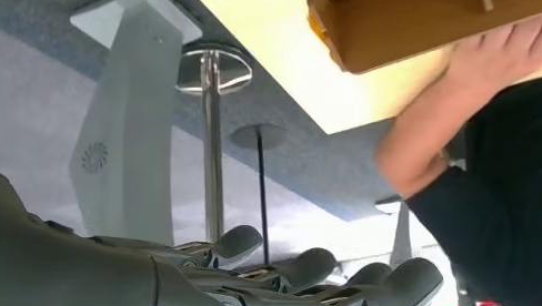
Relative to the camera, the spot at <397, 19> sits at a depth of 31 centimetres.
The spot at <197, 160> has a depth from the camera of 286 centimetres.
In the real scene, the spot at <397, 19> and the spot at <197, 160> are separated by 261 centimetres, point to point.
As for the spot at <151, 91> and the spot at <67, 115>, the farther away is the spot at <67, 115>.
